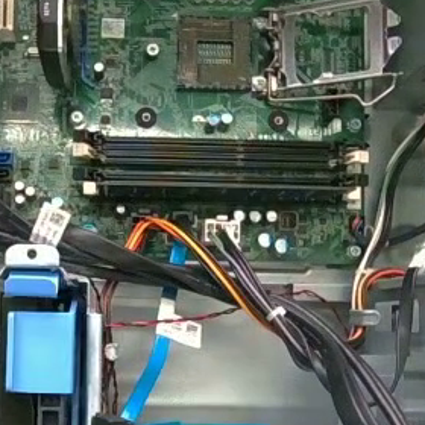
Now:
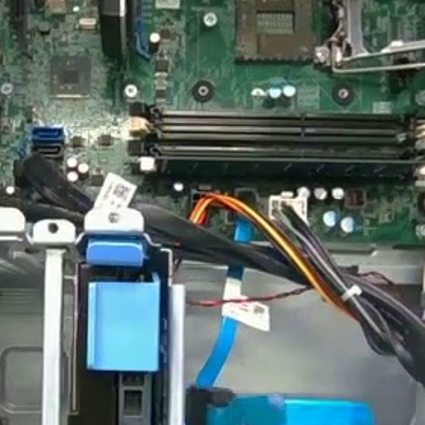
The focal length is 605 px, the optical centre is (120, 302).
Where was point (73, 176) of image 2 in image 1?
[20, 199]
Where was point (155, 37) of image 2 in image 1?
[99, 66]
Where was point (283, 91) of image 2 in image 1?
[221, 118]
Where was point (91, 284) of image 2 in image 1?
[10, 314]
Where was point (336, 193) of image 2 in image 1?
[270, 216]
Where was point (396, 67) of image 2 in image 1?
[327, 97]
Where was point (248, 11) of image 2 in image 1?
[189, 41]
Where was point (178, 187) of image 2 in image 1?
[120, 209]
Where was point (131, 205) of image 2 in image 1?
[65, 232]
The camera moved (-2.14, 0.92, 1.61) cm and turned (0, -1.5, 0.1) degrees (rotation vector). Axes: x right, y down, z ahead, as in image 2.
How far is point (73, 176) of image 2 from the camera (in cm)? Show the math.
Match in image 1: (20, 199)
Lens distortion: small
With the camera's turn undone = (20, 199) rotated by (0, 1.5, -0.1) degrees = (36, 200)
Parallax in x = 36 − 73 = -37 px
Pixels from centre = 36 − 120 = -84 px
Depth = (focal length × move right − pixels from centre × move ahead) ÷ parallax = (605 × (-2.14) − (-84) × 1.61) ÷ (-37) = (-1294.7 − (-135.24)) ÷ (-37) = -1159.46 ÷ (-37) = 31.3 cm
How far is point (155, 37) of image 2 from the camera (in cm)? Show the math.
Match in image 1: (99, 66)
Lens distortion: small
With the camera's turn undone = (99, 66) rotated by (0, 1.5, -0.1) degrees = (114, 66)
Parallax in x = 114 − 155 = -41 px
Pixels from centre = 114 − 120 = -6 px
Depth = (focal length × move right − pixels from centre × move ahead) ÷ parallax = (605 × (-2.14) − (-6) × 1.61) ÷ (-41) = (-1294.7 − (-9.66)) ÷ (-41) = -1285.04 ÷ (-41) = 31.3 cm
